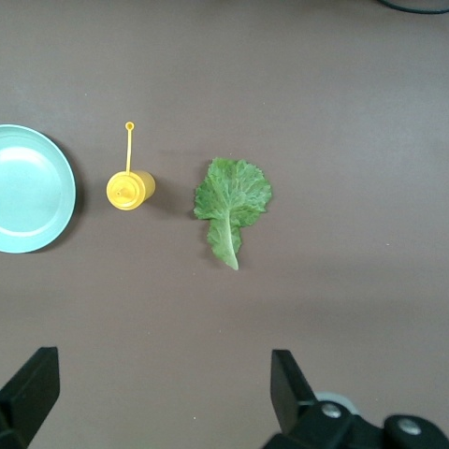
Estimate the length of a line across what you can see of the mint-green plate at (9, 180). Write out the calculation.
Actual span: about 19.9 cm
Edge pixels: (11, 124), (11, 253)
Apparent span = 253 - 124 = 129 px
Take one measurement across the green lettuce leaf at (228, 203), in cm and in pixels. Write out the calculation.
Actual span: about 14.0 cm
Edge pixels: (210, 243), (248, 163)
Apparent span = sqrt((248 - 210)^2 + (243 - 163)^2) = 89 px
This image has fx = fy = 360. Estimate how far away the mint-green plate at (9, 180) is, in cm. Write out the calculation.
Depth = focal length * actual span / apparent span = 360 * 19.9 / 129 = 55.5 cm
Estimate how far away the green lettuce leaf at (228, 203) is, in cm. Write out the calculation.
Depth = focal length * actual span / apparent span = 360 * 14.0 / 89 = 56.6 cm
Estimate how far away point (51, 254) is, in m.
0.596
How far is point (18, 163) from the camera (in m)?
0.568
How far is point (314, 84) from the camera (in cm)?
56.0
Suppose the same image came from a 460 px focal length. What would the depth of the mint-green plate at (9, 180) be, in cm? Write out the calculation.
Depth = focal length * actual span / apparent span = 460 * 19.9 / 129 = 71.0 cm
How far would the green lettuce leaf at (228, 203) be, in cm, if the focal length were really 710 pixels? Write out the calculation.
Depth = focal length * actual span / apparent span = 710 * 14.0 / 89 = 111.7 cm
